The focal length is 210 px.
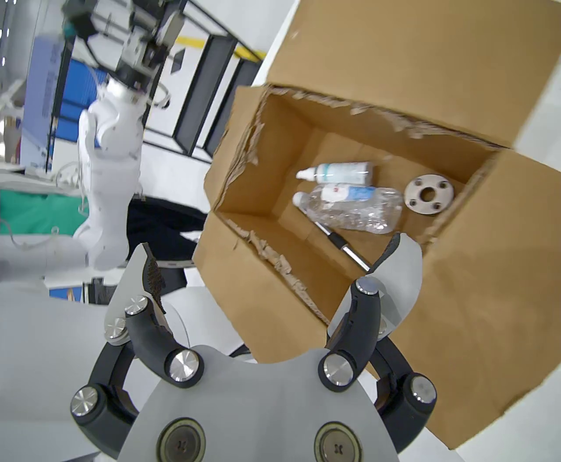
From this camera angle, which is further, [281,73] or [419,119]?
[281,73]

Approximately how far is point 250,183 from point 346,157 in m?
0.194

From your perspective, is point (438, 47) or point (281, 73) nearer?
point (438, 47)

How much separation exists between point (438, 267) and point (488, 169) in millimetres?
95

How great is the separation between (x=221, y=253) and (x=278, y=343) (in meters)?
0.178

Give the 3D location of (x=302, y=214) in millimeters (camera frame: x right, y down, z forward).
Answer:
(74, -20, 458)

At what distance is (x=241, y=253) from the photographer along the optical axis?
34.6 centimetres

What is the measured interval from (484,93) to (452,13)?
3.31 inches

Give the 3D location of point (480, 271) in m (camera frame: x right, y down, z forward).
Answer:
(0.185, 0.042, 0.167)

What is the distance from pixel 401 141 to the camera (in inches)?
10.38

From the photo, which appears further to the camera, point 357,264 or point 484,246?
point 357,264

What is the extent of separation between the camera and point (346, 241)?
0.382m

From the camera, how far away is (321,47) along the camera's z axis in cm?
25.1

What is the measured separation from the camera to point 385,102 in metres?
0.204

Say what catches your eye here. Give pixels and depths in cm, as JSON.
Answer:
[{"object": "small bottle", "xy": [339, 172], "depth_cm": 36.2}]

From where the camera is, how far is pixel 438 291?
18.8 cm

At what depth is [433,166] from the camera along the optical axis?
287mm

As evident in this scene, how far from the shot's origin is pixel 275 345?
28.9 centimetres
